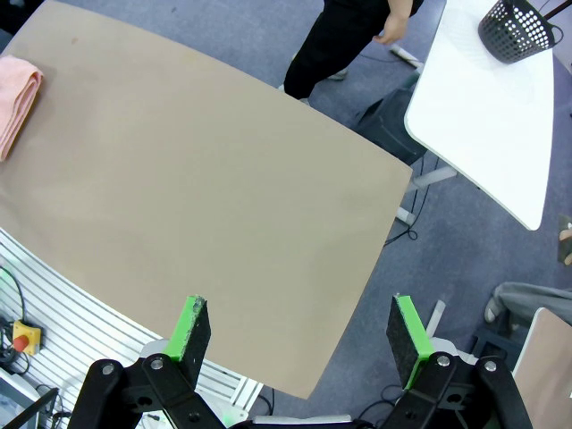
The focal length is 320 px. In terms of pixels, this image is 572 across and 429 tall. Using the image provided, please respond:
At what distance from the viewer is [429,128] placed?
30.90 inches

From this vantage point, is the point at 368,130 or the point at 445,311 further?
the point at 445,311

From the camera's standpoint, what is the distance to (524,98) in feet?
2.93

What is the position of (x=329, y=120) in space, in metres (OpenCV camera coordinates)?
(0.098, -0.232, 0.723)

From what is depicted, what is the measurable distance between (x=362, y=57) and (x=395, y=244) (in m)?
1.15

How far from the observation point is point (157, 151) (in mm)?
647

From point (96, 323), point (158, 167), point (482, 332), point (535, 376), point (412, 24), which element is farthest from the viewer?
point (412, 24)

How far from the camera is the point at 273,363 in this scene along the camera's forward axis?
0.65 meters

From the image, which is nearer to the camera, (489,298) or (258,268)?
(258,268)

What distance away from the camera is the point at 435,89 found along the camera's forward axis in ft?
2.64

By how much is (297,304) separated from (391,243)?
1.19m

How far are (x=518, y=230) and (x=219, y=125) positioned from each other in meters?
2.19

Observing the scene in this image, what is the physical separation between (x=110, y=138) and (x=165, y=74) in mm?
196

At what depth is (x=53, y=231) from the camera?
1.925 feet

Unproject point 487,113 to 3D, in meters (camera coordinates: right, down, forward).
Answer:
(0.627, -0.336, 0.838)

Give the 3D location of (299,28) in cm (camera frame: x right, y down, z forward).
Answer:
(7.6, -115.3, 170.6)

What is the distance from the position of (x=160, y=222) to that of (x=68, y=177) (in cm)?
25.0

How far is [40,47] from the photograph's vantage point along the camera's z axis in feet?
1.98

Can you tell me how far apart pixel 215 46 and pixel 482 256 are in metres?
2.06

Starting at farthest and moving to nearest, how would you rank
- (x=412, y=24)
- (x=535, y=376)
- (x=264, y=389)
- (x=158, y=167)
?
(x=412, y=24) > (x=264, y=389) > (x=535, y=376) > (x=158, y=167)

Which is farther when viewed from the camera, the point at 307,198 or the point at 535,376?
the point at 535,376

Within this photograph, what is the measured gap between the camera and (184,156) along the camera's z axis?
656 mm

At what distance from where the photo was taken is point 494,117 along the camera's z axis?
0.84m
